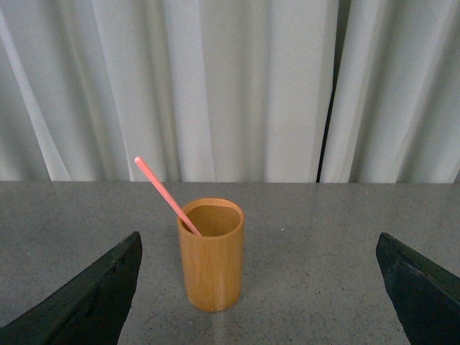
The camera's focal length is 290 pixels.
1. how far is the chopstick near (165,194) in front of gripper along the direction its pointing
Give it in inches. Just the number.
7.6
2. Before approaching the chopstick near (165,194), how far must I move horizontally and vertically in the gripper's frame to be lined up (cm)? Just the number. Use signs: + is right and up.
[-8.1, -10.9]
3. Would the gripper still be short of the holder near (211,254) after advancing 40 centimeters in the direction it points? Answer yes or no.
No
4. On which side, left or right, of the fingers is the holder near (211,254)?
left
